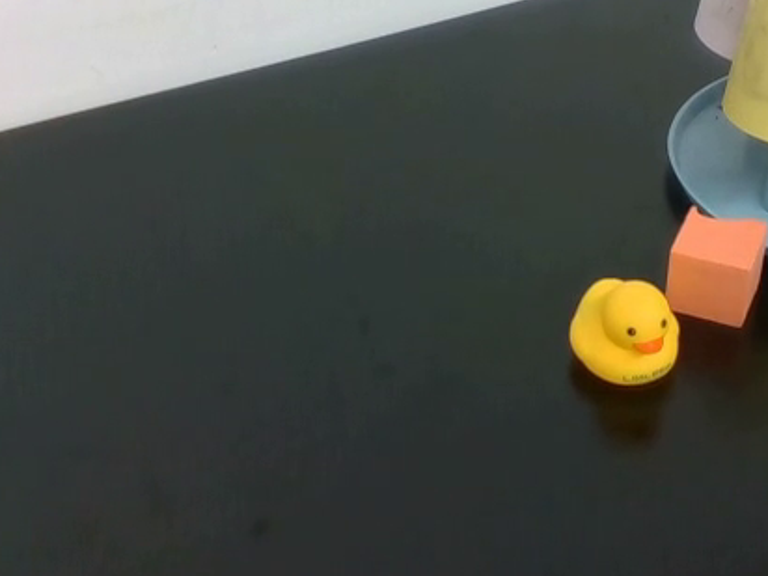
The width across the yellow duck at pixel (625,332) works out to 46 mm.
